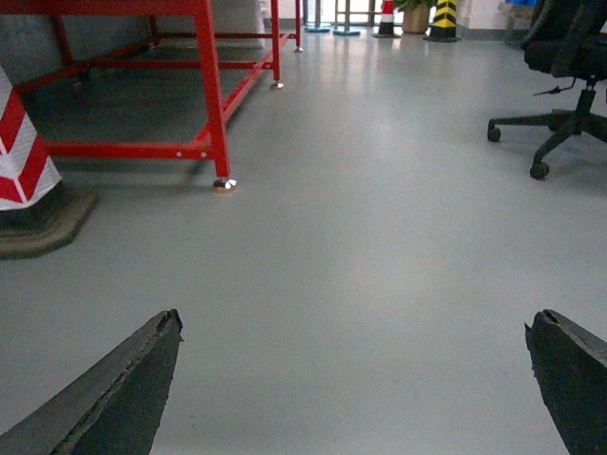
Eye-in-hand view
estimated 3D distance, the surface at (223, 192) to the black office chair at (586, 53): 49.0 inches
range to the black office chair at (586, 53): 52.8 inches
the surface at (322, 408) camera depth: 29.2 inches
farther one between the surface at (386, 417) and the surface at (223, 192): the surface at (223, 192)
